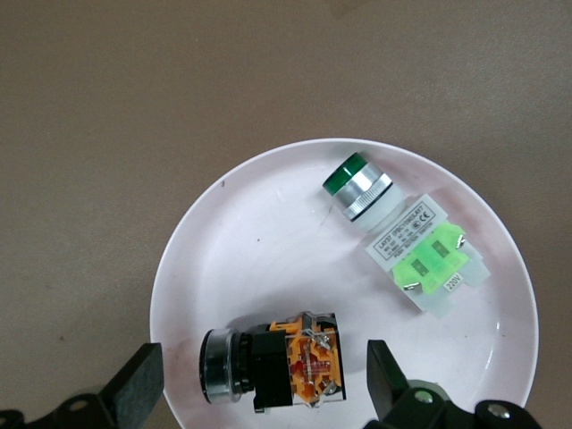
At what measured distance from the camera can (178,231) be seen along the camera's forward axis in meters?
0.171

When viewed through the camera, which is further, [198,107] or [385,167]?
[198,107]

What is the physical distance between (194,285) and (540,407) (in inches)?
7.43

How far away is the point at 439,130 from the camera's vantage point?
0.579ft

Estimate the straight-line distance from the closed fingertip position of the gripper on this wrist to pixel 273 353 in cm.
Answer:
0.6

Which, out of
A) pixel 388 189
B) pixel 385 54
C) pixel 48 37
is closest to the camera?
pixel 388 189

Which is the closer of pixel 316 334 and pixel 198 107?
pixel 316 334

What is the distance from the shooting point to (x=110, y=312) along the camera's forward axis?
0.200 meters

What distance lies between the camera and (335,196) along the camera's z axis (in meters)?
0.163

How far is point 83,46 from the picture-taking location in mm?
197

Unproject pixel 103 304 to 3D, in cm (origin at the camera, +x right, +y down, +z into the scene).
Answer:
(-10.8, 5.0, 20.0)

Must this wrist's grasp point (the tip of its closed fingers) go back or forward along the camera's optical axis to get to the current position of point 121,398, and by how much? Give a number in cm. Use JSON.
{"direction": "back", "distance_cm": 5.0}

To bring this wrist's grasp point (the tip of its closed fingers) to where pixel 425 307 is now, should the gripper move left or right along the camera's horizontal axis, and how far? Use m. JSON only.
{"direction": "right", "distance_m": 0.073}

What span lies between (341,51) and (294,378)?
165 mm

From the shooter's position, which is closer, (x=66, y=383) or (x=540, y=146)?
(x=540, y=146)

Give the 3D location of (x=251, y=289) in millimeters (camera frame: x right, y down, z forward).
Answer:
(-20, 38, 187)

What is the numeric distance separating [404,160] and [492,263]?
0.065 m

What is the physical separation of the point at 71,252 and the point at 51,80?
0.330 feet

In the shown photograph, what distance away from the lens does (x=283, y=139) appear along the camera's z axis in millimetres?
185

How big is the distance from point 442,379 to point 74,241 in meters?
0.217

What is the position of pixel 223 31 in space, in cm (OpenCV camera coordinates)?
(-3.5, -10.2, 18.7)

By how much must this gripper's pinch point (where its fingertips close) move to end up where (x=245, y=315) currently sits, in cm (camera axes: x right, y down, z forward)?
(-1.3, -1.0, 2.4)

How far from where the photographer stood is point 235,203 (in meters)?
0.181

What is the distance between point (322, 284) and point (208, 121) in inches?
4.23

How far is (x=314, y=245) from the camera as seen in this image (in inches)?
7.18

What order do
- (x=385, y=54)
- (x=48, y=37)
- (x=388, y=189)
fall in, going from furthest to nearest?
(x=48, y=37), (x=385, y=54), (x=388, y=189)

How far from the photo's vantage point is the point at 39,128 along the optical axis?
201mm
